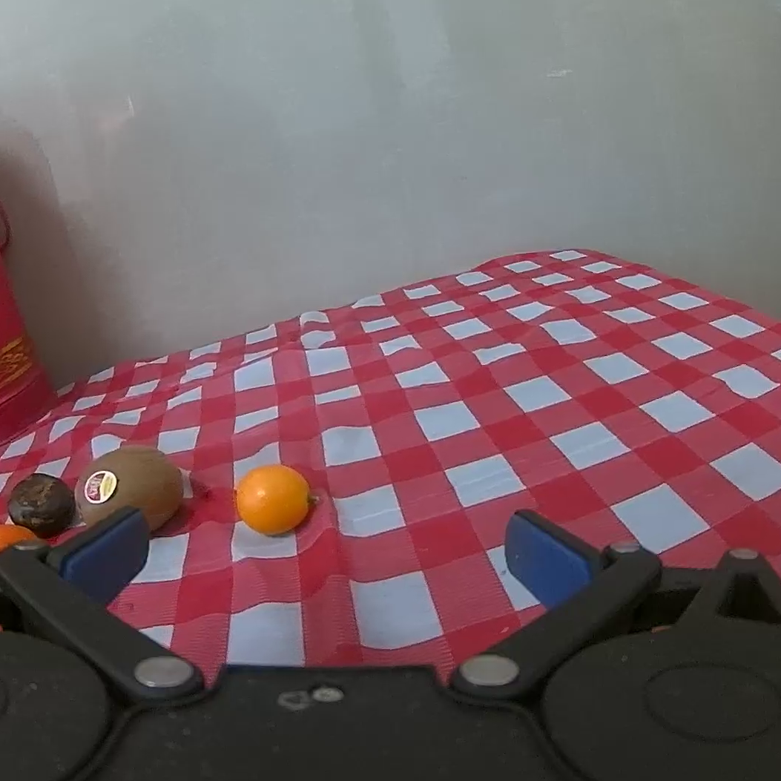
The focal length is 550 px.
Q: If every pixel's y is replaced by the image height minus y, which side of the kiwi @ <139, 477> does the orange @ <274, 501> land on, right or left? Format: JSON
A: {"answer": "right"}
Q: Scanning the image like a line of Arabic text, which would you come to first, the kiwi or the orange @ <274, 501>? Format: JSON
A: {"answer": "the orange"}
